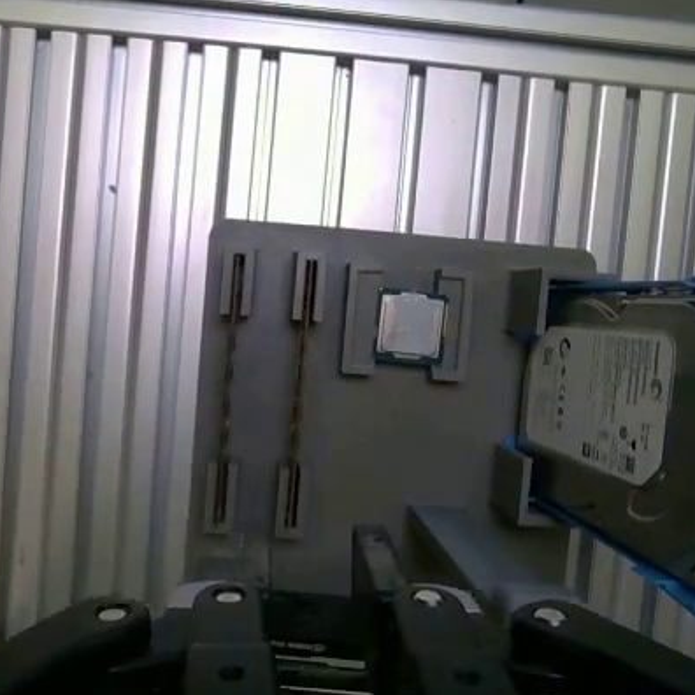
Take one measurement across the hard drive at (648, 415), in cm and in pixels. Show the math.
Physical size ≈ 10.0 cm
Edges: (648, 295), (648, 562)
Apparent size = 562 − 295 = 267 px
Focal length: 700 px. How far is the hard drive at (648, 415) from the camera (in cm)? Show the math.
Distance = focal length × physical size ÷ apparent size = 700 × 10.0 ÷ 267 = 26.2 cm
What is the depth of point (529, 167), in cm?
37.0
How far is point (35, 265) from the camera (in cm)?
36.5
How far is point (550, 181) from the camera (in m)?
0.37
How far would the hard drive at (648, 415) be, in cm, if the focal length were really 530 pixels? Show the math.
Distance = focal length × physical size ÷ apparent size = 530 × 10.0 ÷ 267 = 19.9 cm
